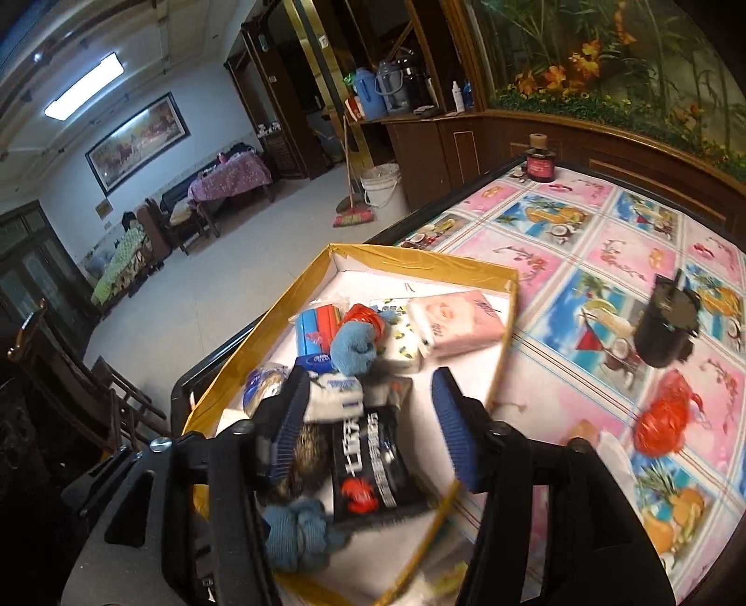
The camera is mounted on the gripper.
[INFO] the pink tissue pack @ (459, 322)_width: 2.2 in
[INFO] more distant of the patterned tablecloth @ (602, 247) / the dark bottle @ (541, 161): the dark bottle
[INFO] straight-line distance the patterned tablecloth @ (602, 247) to the dark bottle @ (541, 161): 8.8 in
[INFO] viewer distance to the pink tissue pack @ (459, 322): 9.0 in
